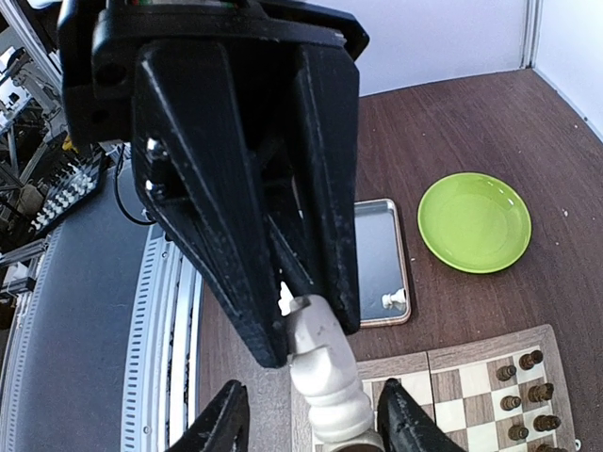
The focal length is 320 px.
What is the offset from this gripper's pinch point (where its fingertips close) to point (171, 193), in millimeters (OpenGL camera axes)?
(-44, 64, -2)

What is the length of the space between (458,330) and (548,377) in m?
0.117

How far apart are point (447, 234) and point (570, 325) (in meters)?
0.196

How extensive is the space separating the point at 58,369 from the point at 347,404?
60.4 centimetres

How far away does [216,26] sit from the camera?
0.212ft

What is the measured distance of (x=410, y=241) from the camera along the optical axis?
392 millimetres

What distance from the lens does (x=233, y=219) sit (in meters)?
0.064

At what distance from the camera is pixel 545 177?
38.1 centimetres

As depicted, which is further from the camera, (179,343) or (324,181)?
(179,343)

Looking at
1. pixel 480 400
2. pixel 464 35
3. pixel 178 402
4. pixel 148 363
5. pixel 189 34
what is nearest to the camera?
pixel 189 34

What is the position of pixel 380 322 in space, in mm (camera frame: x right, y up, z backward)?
(80, -108, -333)

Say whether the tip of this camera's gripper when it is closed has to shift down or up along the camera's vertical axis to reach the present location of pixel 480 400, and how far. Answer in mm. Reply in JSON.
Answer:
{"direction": "down", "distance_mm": 115}

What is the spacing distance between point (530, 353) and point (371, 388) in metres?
0.160

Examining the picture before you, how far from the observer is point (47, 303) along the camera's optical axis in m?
0.509

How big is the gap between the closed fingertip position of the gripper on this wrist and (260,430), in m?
0.282

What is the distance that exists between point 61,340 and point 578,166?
93.8cm

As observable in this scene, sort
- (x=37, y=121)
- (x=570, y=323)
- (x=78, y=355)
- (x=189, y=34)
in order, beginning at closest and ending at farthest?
(x=189, y=34), (x=570, y=323), (x=78, y=355), (x=37, y=121)

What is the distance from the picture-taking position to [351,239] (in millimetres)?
81

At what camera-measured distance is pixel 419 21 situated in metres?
0.504

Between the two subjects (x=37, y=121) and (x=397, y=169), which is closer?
(x=397, y=169)

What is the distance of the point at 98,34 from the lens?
0.052 metres

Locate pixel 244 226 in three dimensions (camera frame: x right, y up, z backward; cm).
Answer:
(-1.3, -0.1, -6.6)

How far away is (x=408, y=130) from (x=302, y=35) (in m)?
0.472

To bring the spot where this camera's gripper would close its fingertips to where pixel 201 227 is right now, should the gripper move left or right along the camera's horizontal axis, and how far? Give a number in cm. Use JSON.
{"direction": "left", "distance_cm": 3.3}

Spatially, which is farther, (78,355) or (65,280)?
(65,280)

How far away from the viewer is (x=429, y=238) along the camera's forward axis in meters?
0.370

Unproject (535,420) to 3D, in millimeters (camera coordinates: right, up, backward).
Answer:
(218, -188, -210)
